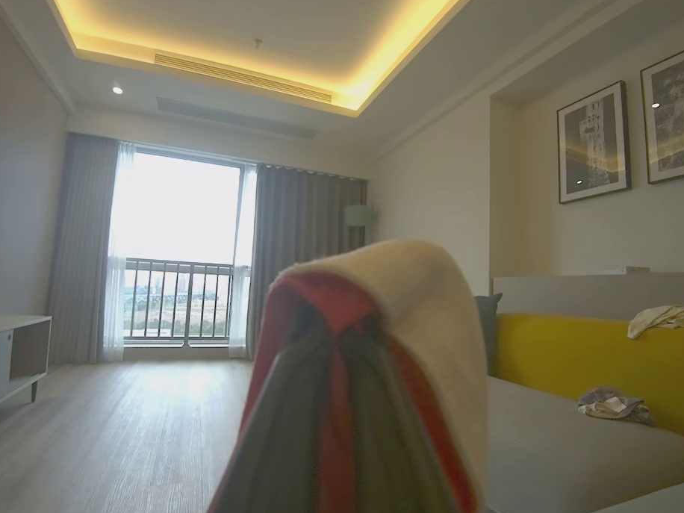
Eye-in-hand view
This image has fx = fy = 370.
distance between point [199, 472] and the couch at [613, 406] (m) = 1.47
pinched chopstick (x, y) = Not in view
